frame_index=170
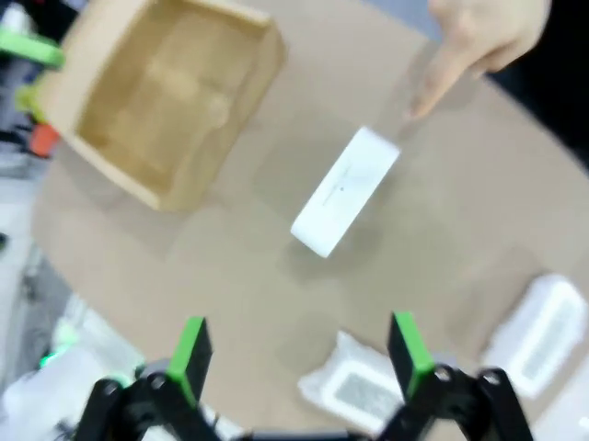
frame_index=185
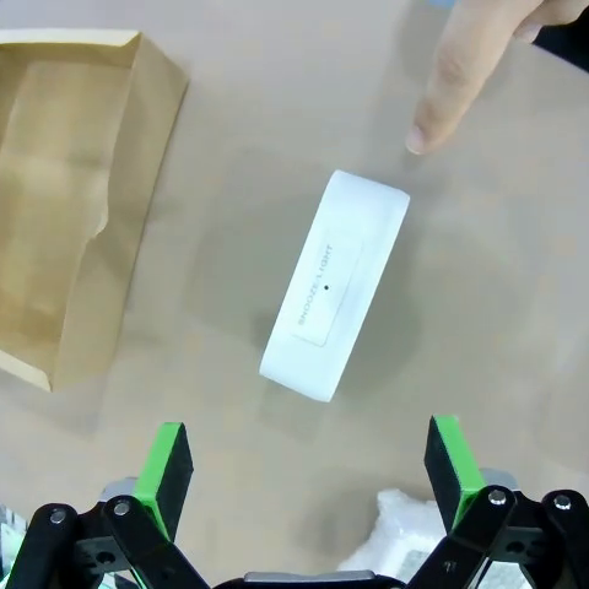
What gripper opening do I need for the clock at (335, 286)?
0.046 metres.
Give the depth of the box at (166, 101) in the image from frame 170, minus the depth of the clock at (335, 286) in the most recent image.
0.174 metres.
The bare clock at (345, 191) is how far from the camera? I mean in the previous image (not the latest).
0.323 metres.
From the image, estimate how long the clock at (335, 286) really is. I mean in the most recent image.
0.129 metres.
